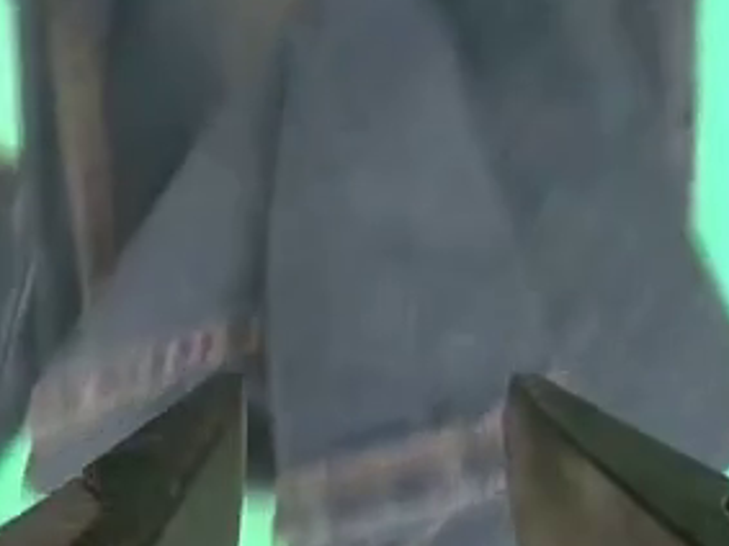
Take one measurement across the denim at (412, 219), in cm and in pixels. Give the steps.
Actual span ≈ 19.8 cm
Opposite edges: (66, 237), (689, 206)
Apparent span = √((689 - 66)² + (237 - 206)²) = 624 px
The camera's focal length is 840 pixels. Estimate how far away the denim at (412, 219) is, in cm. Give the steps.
Distance from the camera = focal length · actual span / apparent span = 840 · 19.8 / 624 = 26.7 cm
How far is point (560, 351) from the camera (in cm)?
23.7
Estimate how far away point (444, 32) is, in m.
0.255
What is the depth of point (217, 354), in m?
0.216
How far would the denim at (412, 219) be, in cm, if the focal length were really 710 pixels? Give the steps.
Distance from the camera = focal length · actual span / apparent span = 710 · 19.8 / 624 = 22.5 cm
